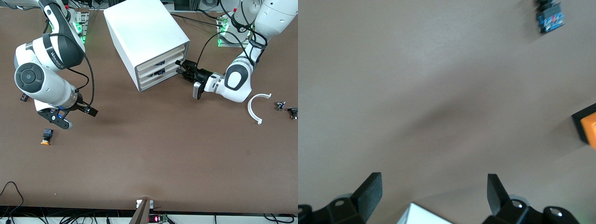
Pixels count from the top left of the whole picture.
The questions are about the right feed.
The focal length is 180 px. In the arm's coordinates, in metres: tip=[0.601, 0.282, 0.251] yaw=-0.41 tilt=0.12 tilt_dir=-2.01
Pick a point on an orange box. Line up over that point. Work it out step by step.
Orange box: pixel (587, 128)
Spot straight below the gripper: (442, 112)
Error right in the image ≈ 0.313 m
Error up in the image ≈ -0.031 m
Image right, in the arm's axes = (cos(yaw), sin(yaw)) = (cos(-0.41), sin(-0.41)) = (0.917, -0.399)
Image up, in the arm's axes = (-sin(yaw), cos(yaw)) = (0.399, 0.917)
Move = error right × image right + error up × image up = 0.313 × (0.917, -0.399) + (-0.031) × (0.399, 0.917) = (0.275, -0.153) m
Target = tip + move = (0.601, 0.282) + (0.275, -0.153) = (0.876, 0.129) m
Length of the move = √(0.275² + (-0.153)²) = 0.315 m
Already lined up (within 0.02 m)? 0.315 ≥ 0.02, so no
